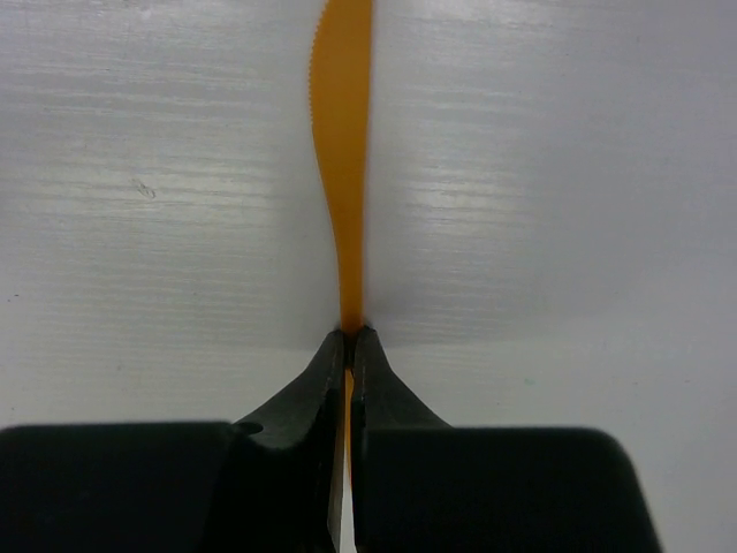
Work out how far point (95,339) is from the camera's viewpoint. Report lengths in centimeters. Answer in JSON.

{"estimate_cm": 14.6}

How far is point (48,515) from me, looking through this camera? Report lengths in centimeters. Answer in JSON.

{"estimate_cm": 3.0}

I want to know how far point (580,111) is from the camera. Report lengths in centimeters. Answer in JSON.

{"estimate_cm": 11.7}

